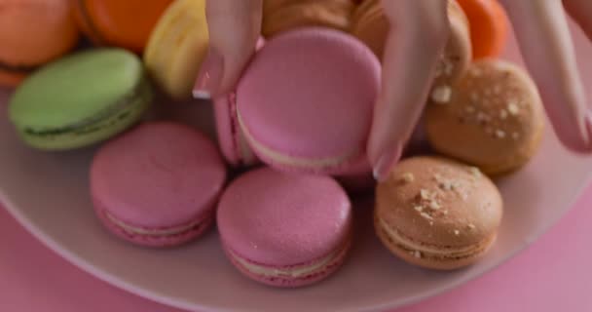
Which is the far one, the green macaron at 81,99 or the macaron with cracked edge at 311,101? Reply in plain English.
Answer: The farther one is the green macaron.
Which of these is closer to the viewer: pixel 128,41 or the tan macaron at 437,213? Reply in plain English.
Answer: Pretty sure it's the tan macaron at 437,213.
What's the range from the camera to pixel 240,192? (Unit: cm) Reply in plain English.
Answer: I'd say 36.7 cm.
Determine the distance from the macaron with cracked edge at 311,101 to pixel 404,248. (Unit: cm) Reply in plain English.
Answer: Approximately 7.2 cm.
